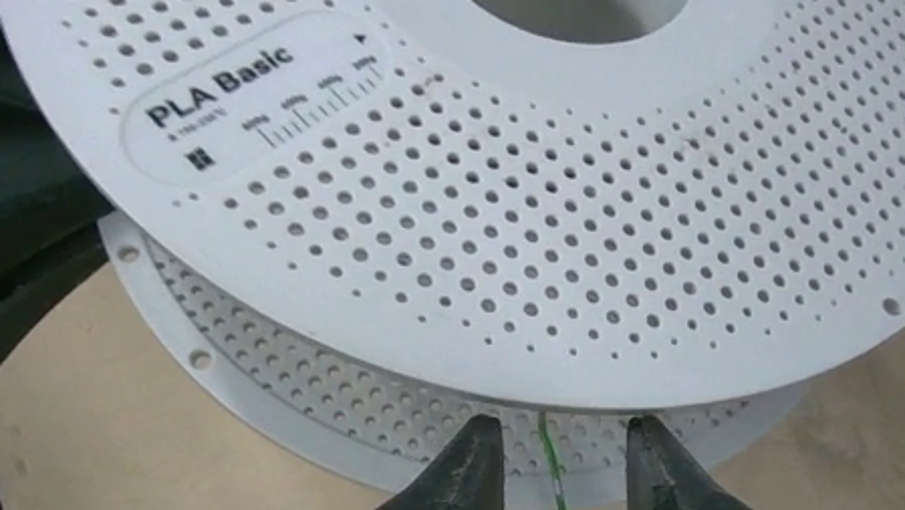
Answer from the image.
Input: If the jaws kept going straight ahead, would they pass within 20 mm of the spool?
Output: nope
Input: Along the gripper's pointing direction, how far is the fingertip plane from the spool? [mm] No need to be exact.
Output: ~41 mm
